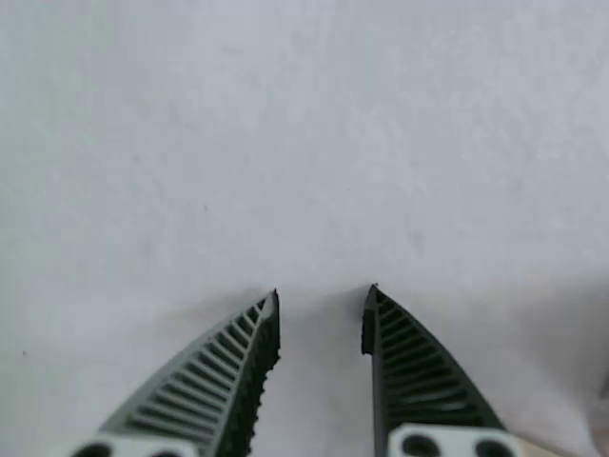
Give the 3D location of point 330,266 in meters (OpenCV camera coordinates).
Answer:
(0.008, 0.011, 0.124)

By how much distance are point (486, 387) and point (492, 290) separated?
3.0 centimetres

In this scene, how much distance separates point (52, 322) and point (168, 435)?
7.6 centimetres

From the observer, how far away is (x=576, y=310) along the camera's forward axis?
12.4cm

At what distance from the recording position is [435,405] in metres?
0.076

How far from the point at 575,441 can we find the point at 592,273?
0.173 feet

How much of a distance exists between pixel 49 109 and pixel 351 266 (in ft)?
0.312

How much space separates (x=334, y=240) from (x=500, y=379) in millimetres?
65

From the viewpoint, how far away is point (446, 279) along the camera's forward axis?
0.406 ft

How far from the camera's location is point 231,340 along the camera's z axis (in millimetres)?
99

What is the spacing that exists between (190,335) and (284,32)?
90mm

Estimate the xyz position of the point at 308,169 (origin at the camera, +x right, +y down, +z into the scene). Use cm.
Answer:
(0.1, -1.7, 12.0)

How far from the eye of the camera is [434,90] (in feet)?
0.378

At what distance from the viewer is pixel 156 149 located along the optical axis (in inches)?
4.74

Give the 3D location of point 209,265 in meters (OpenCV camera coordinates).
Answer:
(-0.028, 0.010, 0.125)

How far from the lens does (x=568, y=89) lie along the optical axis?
11.4 centimetres

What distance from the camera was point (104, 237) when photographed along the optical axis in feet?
0.411

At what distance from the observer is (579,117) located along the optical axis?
4.54 inches
